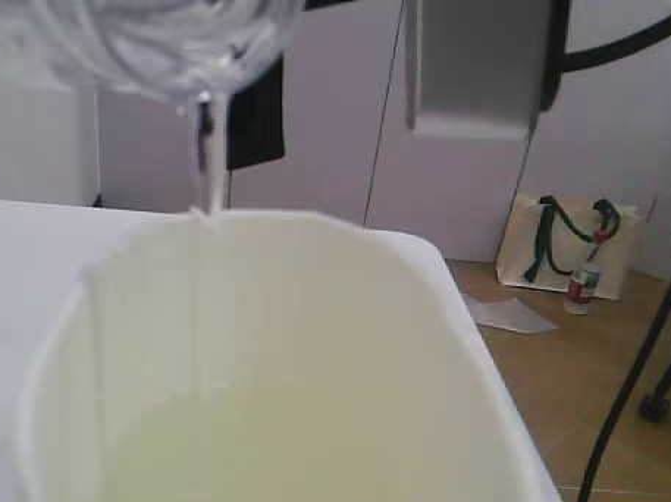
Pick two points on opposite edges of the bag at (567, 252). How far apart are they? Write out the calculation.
True size ≈ 24.8 cm
Edges: (562, 291), (574, 202)
Size in the image = √((574 − 562)² + (291 − 202)²) = 90 px
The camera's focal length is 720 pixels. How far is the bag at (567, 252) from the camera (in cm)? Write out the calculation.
Distance = focal length × true size / size in the image = 720 × 24.8 / 90 = 198.4 cm
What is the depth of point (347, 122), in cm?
186.8
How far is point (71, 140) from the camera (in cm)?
166.9
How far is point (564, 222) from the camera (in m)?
2.01
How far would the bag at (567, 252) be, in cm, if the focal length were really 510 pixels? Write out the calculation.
Distance = focal length × true size / size in the image = 510 × 24.8 / 90 = 140.5 cm
